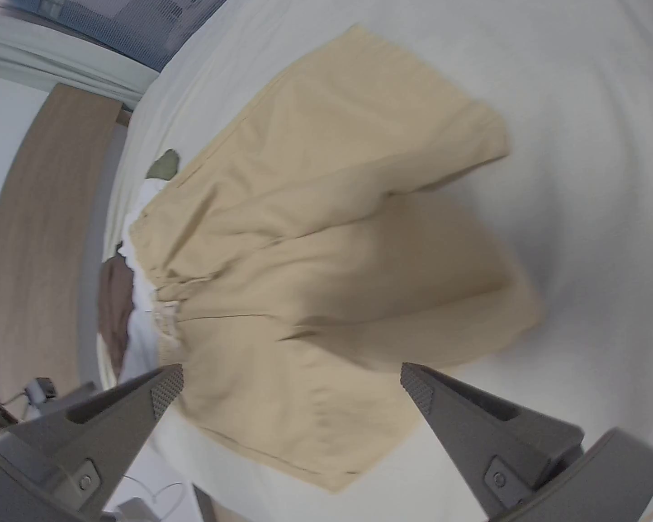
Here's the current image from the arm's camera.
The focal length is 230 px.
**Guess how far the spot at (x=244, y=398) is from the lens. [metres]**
Maybe 0.21 metres.

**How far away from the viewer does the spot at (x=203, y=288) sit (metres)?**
It's about 0.25 metres away.

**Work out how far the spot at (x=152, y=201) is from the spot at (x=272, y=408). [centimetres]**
Around 36 centimetres.

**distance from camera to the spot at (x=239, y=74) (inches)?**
Maybe 12 inches.

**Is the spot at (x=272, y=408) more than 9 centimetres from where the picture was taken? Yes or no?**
Yes

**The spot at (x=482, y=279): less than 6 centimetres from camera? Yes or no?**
No

